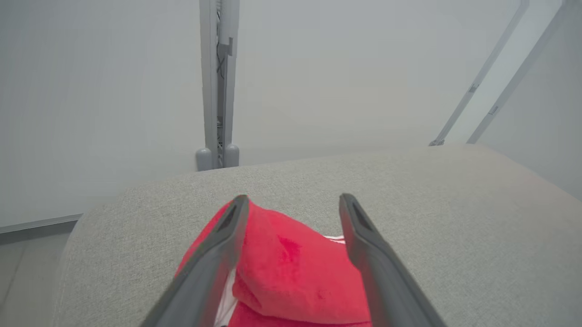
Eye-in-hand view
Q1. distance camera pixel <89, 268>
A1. Estimated at 18.5 cm.

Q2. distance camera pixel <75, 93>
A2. Estimated at 41.5 cm.

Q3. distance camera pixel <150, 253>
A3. Estimated at 19.8 cm.

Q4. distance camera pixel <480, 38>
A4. Estimated at 67.6 cm.

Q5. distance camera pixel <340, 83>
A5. Estimated at 67.0 cm.

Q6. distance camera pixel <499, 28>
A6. Estimated at 67.0 cm.

